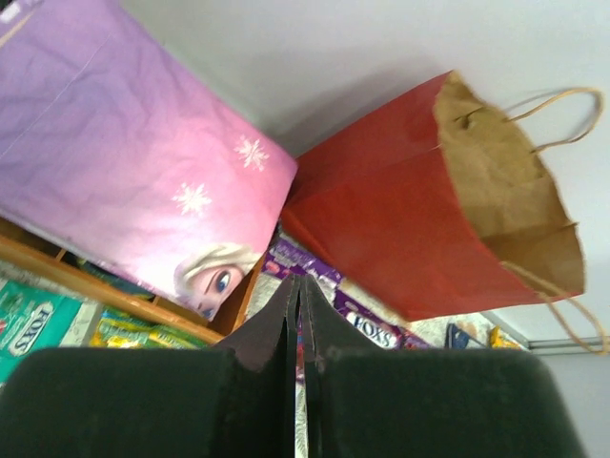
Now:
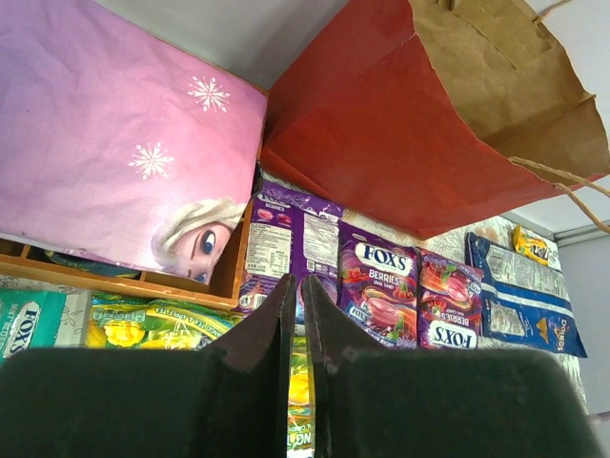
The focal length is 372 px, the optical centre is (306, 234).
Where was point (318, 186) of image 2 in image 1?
[325, 252]
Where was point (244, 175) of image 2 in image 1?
[266, 228]
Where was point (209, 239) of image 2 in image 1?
[223, 279]
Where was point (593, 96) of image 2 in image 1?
[574, 224]
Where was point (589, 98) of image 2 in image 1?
[571, 225]
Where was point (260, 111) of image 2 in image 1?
[290, 176]
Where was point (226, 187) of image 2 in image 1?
[249, 235]
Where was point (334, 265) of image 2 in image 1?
hidden
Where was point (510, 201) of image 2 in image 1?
[494, 300]
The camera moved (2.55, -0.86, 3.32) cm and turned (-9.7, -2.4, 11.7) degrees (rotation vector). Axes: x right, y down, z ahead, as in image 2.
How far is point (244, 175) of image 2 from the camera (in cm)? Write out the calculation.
Same point in image 1: (266, 228)
Lens distortion: small
Without the rotation = (266, 228) rotated by (9.7, 2.4, -11.7) degrees = (274, 172)
Parallax in x = 274 - 244 = 30 px
Pixels from centre = 274 - 306 = -32 px
Depth = (focal length * move right - pixels from centre * move ahead) / parallax = (372 * 2.55 - (-32) * 3.32) / 30 = (948.6 - (-106.24)) / 30 = 1054.84 / 30 = 35.2 cm
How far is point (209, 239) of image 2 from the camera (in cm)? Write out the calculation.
Same point in image 1: (223, 279)
Lens distortion: small
Without the rotation = (223, 279) rotated by (9.7, 2.4, -11.7) degrees = (244, 230)
Parallax in x = 244 - 209 = 35 px
Pixels from centre = 244 - 306 = -62 px
Depth = (focal length * move right - pixels from centre * move ahead) / parallax = (372 * 2.55 - (-62) * 3.32) / 35 = (948.6 - (-205.84)) / 35 = 1154.44 / 35 = 33.0 cm
